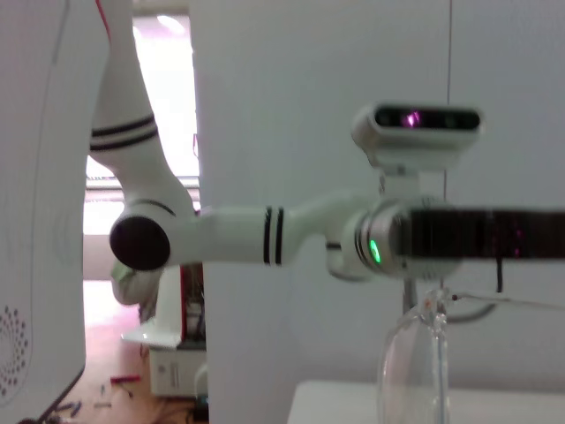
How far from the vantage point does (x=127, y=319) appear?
2537 mm

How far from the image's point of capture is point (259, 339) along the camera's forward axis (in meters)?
0.798

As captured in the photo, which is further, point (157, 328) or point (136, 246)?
point (157, 328)

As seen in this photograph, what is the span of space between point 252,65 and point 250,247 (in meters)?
0.313

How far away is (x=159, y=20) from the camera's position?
9.798 feet

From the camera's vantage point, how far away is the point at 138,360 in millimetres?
2203

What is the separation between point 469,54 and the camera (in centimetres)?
69.5

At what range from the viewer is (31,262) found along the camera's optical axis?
0.270 metres

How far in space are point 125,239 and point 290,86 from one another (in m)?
0.342

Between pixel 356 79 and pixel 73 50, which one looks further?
pixel 356 79

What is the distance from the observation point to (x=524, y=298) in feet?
2.464

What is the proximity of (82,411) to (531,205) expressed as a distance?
5.491 feet

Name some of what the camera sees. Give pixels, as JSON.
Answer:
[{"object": "clear lens", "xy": [413, 371]}]

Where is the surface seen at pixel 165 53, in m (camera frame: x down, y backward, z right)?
(-0.902, -3.028, -0.693)

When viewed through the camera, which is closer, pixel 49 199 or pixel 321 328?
pixel 49 199

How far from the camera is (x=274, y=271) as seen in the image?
0.777 m

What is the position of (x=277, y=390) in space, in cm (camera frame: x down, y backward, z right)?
(26.7, -81.0, -1.7)

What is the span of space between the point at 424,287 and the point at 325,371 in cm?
19.2
